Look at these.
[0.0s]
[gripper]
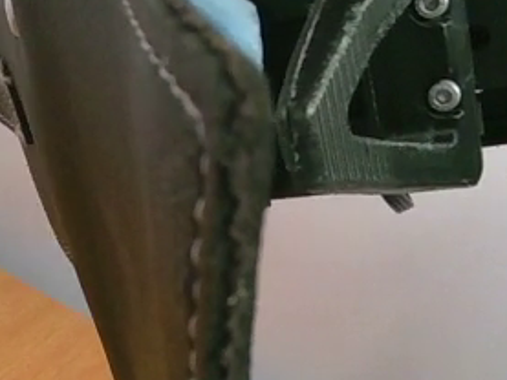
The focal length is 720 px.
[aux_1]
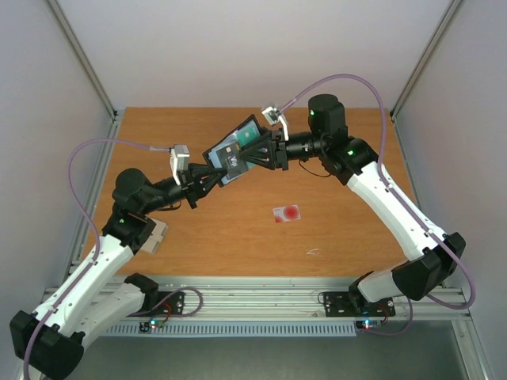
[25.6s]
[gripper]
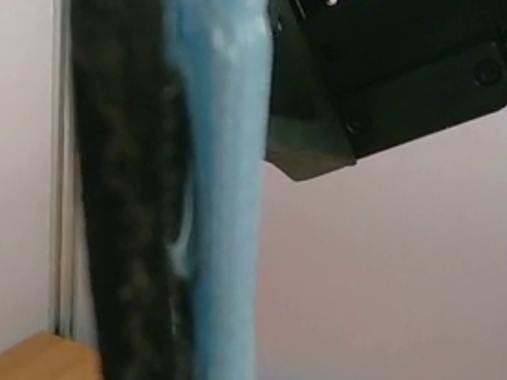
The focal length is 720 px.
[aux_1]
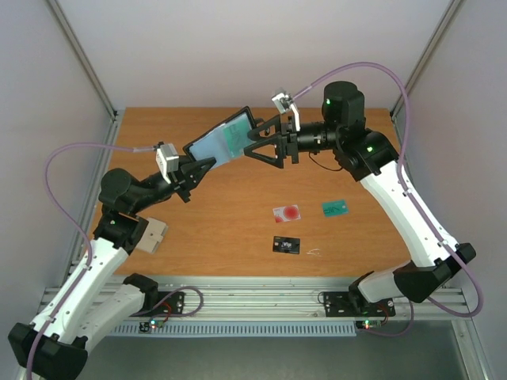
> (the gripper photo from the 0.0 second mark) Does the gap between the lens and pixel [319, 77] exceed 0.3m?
No.
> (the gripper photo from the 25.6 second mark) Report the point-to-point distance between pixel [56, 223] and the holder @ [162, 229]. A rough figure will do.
0.94m.
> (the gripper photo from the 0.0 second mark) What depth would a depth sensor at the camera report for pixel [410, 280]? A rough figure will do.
0.77m.
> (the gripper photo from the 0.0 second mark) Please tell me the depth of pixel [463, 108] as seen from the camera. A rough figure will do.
0.17m.
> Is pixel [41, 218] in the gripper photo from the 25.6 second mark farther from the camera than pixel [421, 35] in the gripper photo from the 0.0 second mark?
Yes.
